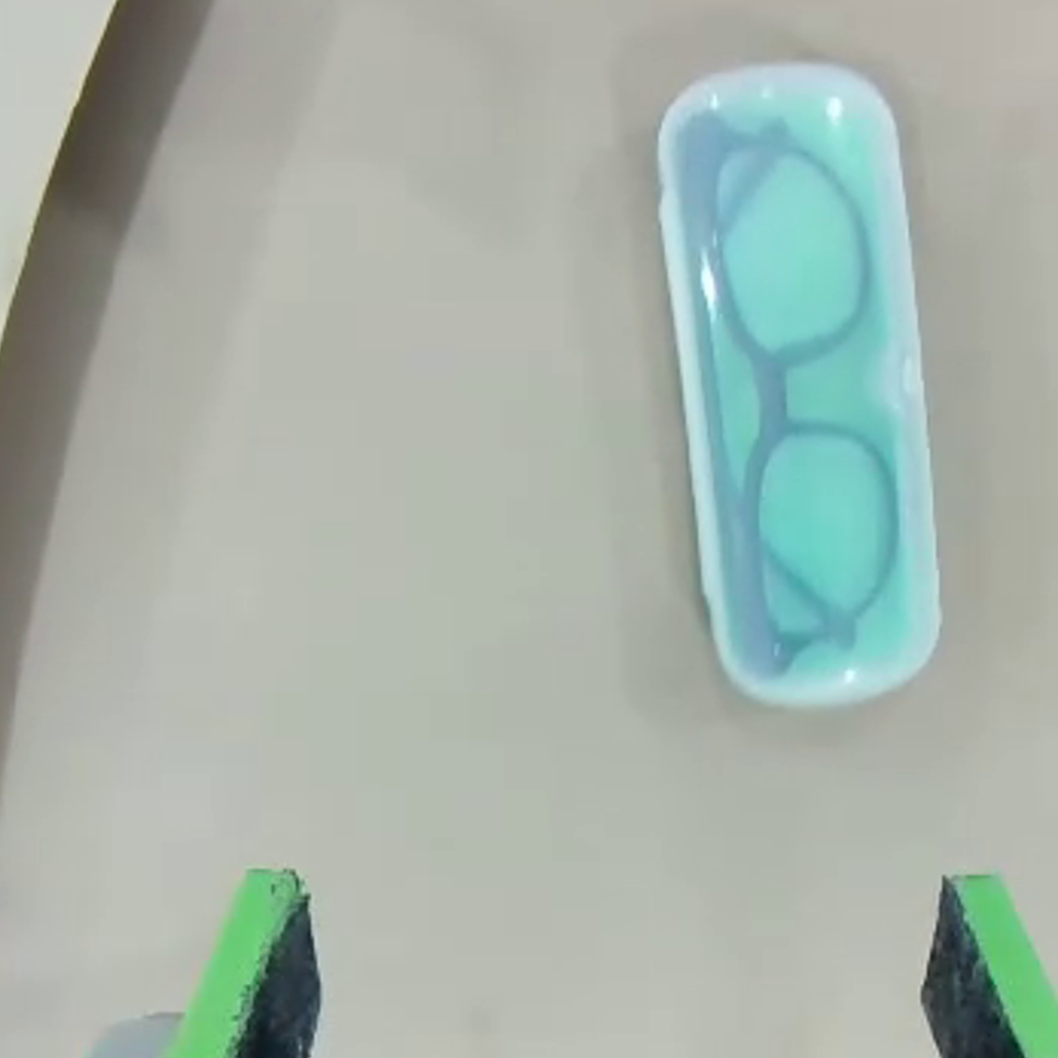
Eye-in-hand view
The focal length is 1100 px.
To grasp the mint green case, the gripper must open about 2.4 inches.
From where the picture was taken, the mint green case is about 10.6 inches away.
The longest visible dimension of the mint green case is 6.7 inches.
